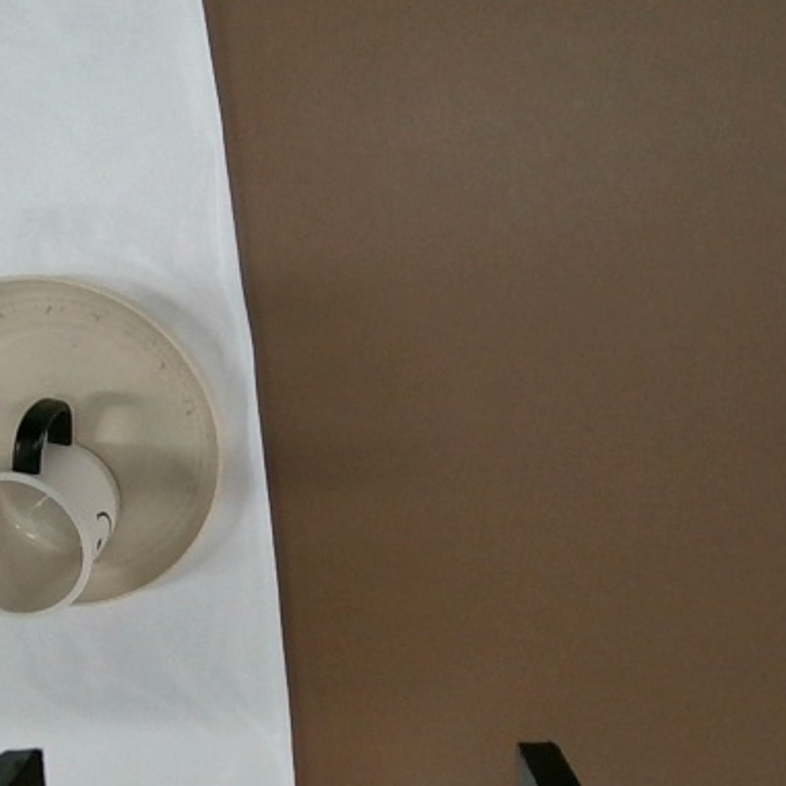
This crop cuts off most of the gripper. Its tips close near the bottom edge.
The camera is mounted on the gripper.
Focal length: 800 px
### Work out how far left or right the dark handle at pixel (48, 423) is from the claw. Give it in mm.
159 left

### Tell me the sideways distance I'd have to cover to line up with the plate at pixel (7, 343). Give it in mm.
202 left

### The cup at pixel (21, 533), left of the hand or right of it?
left

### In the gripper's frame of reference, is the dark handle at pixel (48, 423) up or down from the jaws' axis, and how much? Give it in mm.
50 up

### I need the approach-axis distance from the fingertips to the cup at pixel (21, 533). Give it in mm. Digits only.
393

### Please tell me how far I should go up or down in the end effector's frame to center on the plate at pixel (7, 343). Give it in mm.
100 up

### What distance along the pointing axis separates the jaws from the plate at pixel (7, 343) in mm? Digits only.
377

